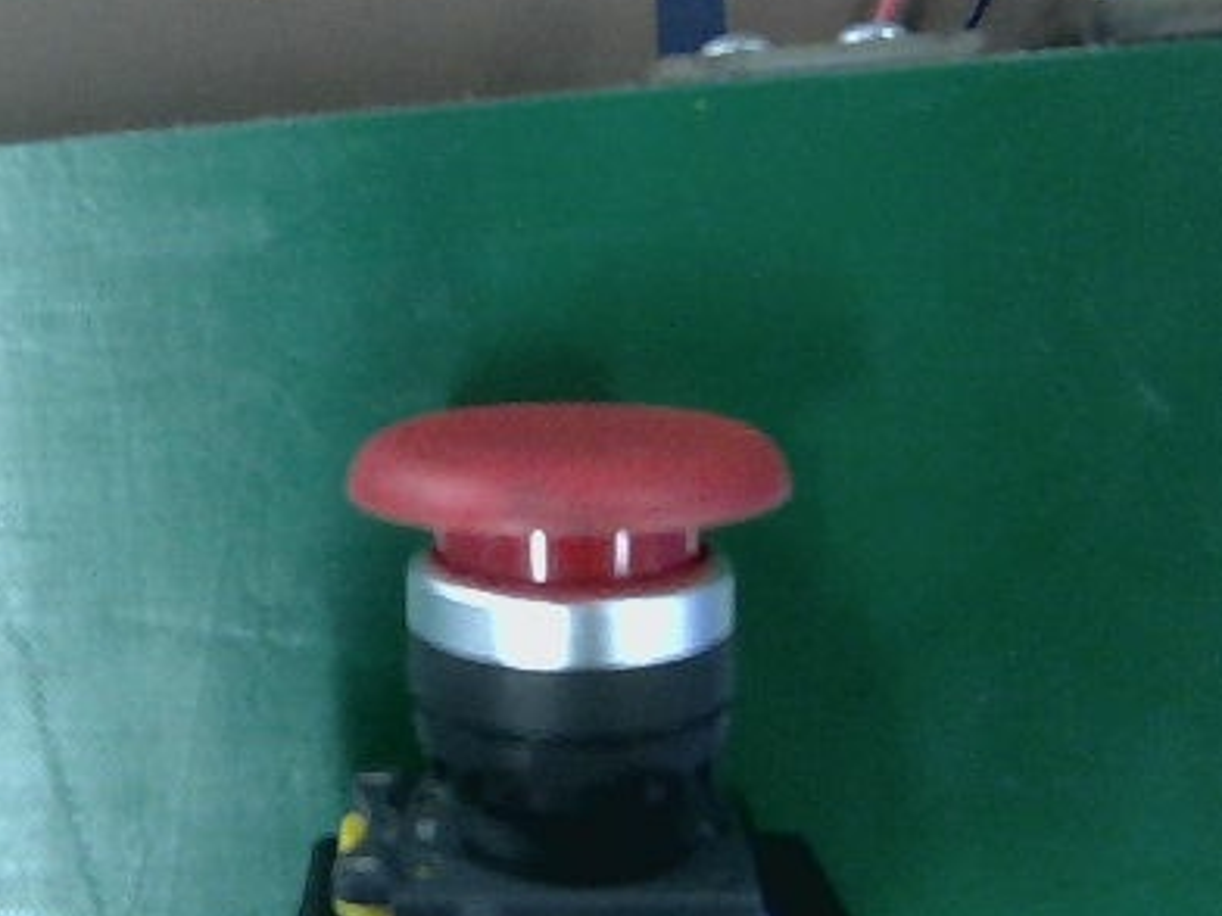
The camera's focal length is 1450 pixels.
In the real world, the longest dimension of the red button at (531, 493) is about 4.2 centimeters.
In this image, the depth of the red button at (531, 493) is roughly 13.4 centimeters.
